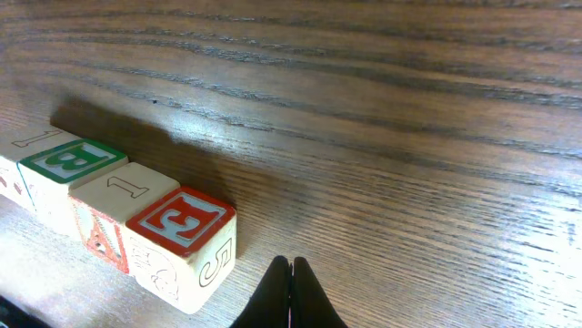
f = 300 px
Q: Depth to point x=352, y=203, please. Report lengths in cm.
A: That's 9.3 cm.
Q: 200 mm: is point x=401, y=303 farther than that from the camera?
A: No
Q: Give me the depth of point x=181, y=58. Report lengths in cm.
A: It's about 10.0 cm away.
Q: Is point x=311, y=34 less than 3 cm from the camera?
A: No
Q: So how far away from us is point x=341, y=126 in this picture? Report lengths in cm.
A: Looks like 8.4 cm.
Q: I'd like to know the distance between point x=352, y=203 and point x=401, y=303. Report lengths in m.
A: Best guess: 0.041 m.
